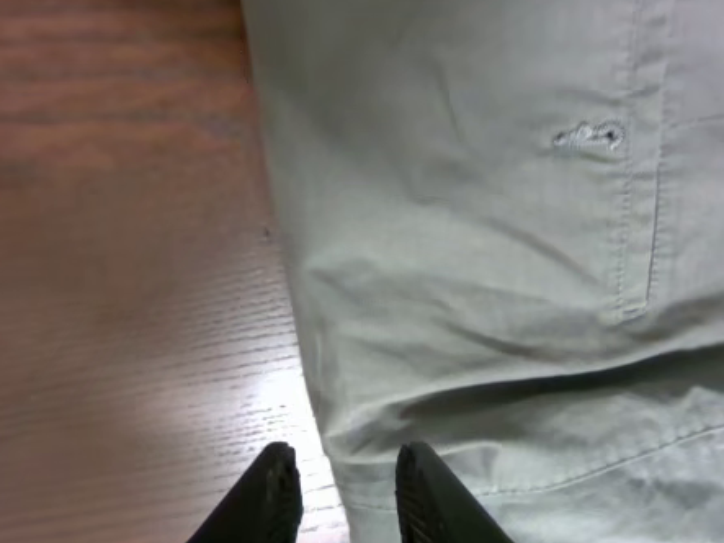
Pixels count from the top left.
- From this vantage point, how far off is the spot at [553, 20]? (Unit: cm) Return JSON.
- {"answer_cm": 16.5}
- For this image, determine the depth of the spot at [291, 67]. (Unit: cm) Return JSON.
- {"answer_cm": 16.4}
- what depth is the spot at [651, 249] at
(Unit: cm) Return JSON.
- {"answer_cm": 19.6}
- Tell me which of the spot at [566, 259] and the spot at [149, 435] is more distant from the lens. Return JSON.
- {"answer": "spot at [149, 435]"}
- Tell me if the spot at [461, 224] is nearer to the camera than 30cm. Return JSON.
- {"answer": true}
